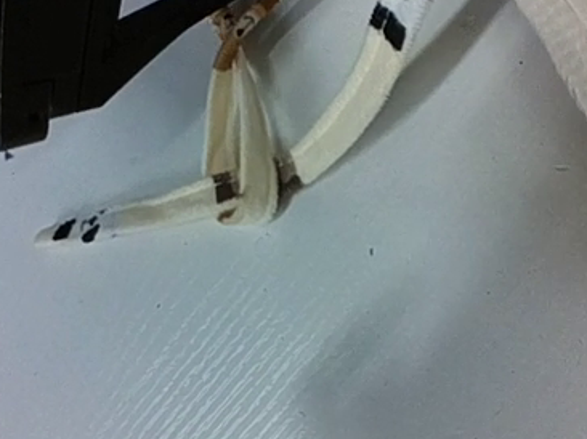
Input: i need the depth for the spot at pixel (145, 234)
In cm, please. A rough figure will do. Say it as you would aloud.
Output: Eighteen centimetres.
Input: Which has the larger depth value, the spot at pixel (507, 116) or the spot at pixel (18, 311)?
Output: The spot at pixel (18, 311).
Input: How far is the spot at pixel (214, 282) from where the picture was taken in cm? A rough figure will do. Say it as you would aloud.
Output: Seventeen centimetres.
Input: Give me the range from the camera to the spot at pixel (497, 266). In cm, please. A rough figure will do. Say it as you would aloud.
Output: Fourteen centimetres.
